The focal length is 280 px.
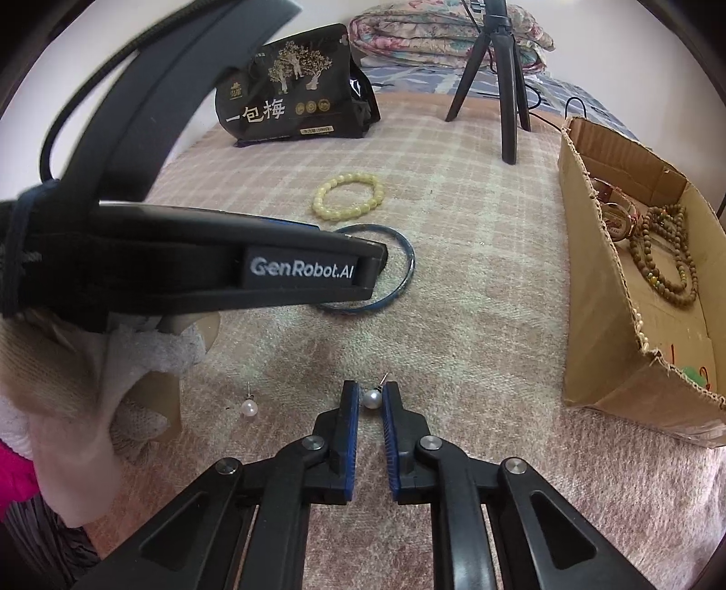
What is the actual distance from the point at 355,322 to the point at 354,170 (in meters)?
0.16

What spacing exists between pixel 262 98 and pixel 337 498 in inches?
16.72

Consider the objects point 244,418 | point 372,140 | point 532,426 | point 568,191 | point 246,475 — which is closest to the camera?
point 246,475

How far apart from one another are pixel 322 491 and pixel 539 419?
0.322 ft

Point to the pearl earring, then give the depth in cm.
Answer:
[372,398], 11.8 cm

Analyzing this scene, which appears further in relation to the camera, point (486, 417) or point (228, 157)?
point (228, 157)

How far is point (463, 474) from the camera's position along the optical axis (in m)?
0.06

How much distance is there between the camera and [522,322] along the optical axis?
0.13 meters

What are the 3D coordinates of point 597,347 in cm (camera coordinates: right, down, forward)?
(8.7, 1.2, 7.7)

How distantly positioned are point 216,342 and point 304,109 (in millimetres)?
295

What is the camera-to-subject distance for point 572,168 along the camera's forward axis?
0.411ft

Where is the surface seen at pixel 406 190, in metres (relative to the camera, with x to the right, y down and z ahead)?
(0.033, -0.099, 0.205)

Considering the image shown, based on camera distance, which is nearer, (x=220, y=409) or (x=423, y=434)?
(x=423, y=434)

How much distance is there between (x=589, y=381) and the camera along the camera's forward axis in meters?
0.08

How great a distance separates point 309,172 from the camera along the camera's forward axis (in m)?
0.25

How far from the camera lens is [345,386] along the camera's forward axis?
0.11 metres

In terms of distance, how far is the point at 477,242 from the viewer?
164 millimetres

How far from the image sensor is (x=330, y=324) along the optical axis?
0.15 m
